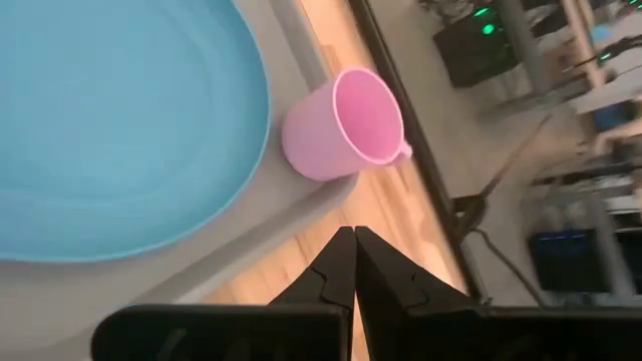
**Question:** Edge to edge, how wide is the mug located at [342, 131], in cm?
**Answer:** Roughly 8 centimetres.

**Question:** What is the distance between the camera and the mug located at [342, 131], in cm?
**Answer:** Around 26 centimetres.

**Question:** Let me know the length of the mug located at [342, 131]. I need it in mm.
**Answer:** Probably 115 millimetres.

